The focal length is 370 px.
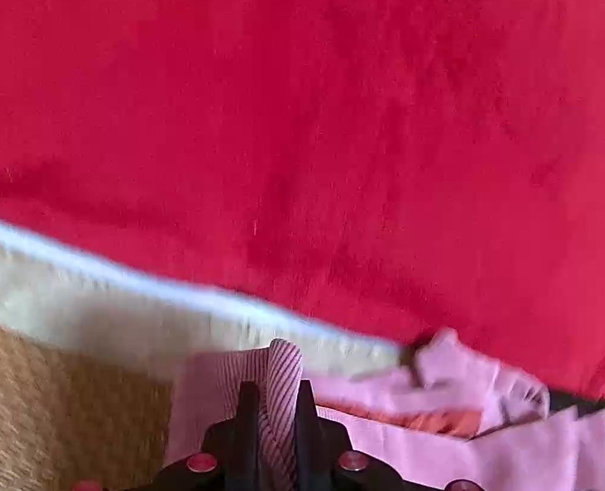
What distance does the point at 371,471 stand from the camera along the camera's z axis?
0.236ft

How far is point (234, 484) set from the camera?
0.07 m

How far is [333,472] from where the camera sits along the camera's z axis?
74 mm

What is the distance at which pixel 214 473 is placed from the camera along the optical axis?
7.0 cm

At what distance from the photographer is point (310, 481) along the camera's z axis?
2.84 inches
